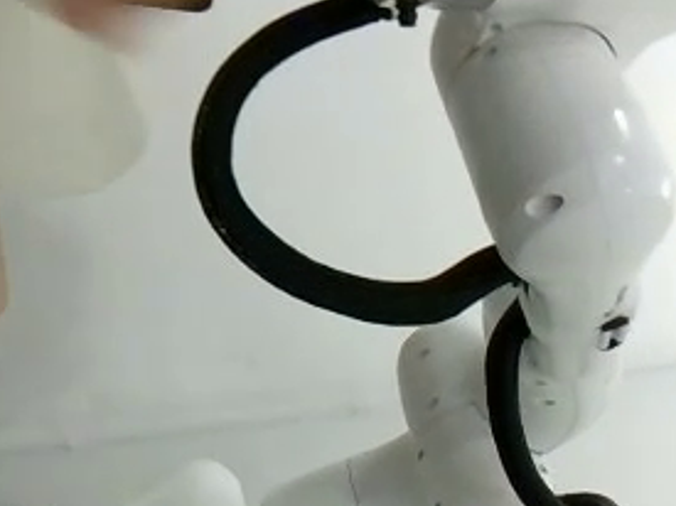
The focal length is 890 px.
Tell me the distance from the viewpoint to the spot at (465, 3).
It's about 40.1 centimeters away.

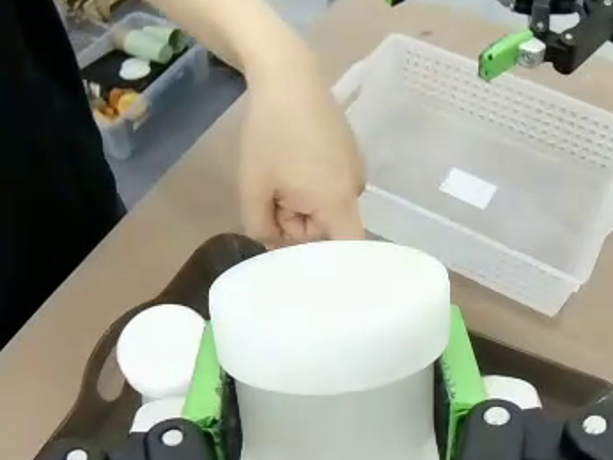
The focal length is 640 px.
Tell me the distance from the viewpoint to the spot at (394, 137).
It's about 67.4 centimeters away.

